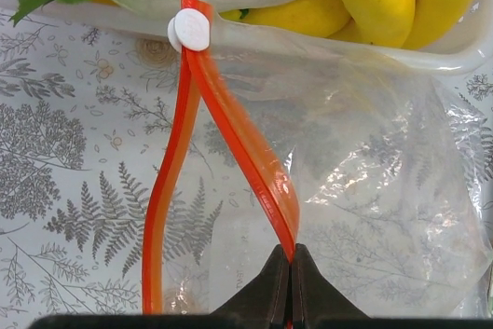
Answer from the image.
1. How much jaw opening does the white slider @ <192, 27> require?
roughly 0.015 m
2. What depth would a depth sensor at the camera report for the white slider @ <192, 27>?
Roughly 0.133 m.
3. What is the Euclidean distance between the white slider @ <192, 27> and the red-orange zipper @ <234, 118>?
Around 0.040 m.
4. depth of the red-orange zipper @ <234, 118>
I'd estimate 0.126 m.
